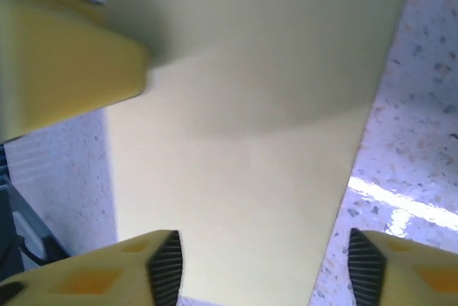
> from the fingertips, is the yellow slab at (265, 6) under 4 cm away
No
